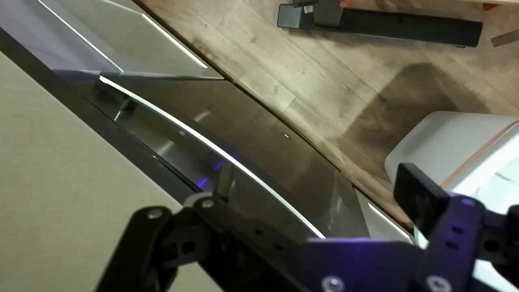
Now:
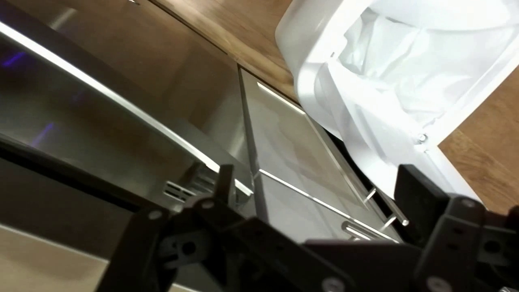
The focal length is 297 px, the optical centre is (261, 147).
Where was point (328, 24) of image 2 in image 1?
hidden
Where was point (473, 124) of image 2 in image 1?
out of view
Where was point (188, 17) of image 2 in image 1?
[314, 139]
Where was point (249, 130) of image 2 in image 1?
hidden
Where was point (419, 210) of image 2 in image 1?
on the gripper
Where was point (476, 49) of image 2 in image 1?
out of view
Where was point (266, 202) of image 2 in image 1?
out of view
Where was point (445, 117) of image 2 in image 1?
out of view
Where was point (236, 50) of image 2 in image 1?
[349, 169]
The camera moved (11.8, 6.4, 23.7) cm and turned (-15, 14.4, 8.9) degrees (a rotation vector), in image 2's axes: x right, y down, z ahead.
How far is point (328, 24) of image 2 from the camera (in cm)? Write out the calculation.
Match in image 1: hidden, so can't triangulate
Depth by eye: about 43.6 cm
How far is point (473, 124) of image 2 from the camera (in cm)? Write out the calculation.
Match in image 1: out of view, so can't triangulate
Depth by eye: about 140.8 cm
